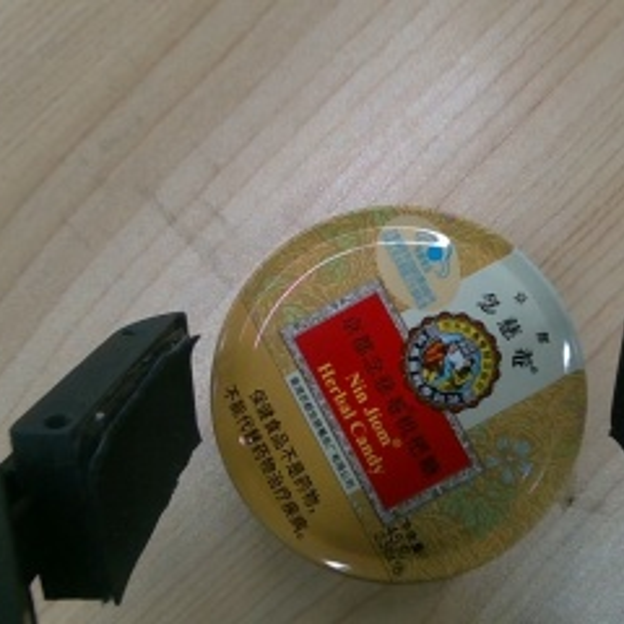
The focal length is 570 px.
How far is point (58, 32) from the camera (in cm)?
13.9
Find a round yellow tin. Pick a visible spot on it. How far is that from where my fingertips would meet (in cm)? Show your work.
Where the fingertips would meet: pixel (394, 349), depth ≈ 11.4 cm
Round yellow tin: pixel (401, 383), depth ≈ 10.0 cm
Forward = object depth − fingertip depth = 10.0 − 11.4 = -1.4 cm
Right of the fingertips ≈ 0.0 cm
Down from the fingertips ≈ 0.5 cm
Total distance = √(forward² + right² + down²) = √((-1.4)² + 0.0² + 0.5²) = 1.5 cm
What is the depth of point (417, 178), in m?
0.133
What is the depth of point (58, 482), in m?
0.063
